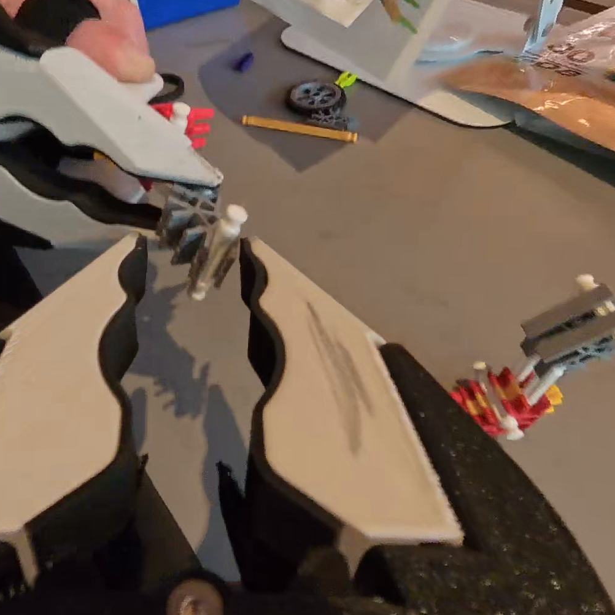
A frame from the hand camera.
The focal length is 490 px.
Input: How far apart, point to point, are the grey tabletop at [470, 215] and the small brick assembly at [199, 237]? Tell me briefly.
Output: My estimate is 223 mm.
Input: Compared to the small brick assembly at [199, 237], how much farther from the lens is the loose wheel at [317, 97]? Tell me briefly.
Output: 253 mm behind.
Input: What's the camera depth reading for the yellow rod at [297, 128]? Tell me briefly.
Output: Around 366 mm.
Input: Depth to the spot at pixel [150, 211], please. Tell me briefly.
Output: About 159 mm from the camera.
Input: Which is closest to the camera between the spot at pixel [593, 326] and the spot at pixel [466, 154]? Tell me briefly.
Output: The spot at pixel [593, 326] is in front.
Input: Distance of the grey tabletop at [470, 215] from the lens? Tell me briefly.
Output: Depth: 321 mm.
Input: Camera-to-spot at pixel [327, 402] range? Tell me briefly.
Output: Around 85 mm.
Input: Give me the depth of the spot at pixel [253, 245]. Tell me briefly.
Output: Its depth is about 128 mm.
